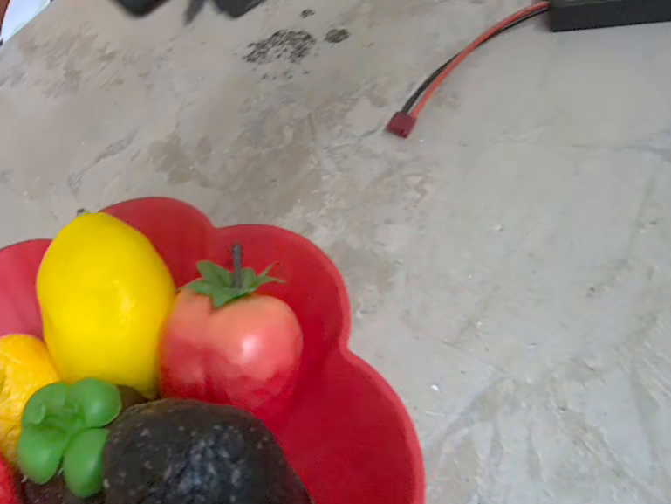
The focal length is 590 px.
Which is more close to camera, point (280, 337) or point (178, 88)?
[A] point (280, 337)
[B] point (178, 88)
-> A
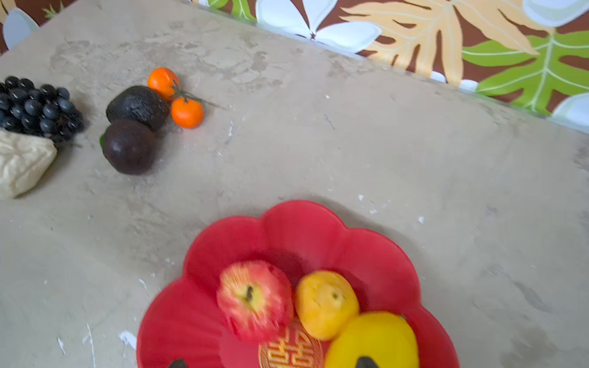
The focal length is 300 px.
Which is more close to camera, point (520, 169) or point (417, 243)?
[A] point (417, 243)
[B] point (520, 169)
-> A
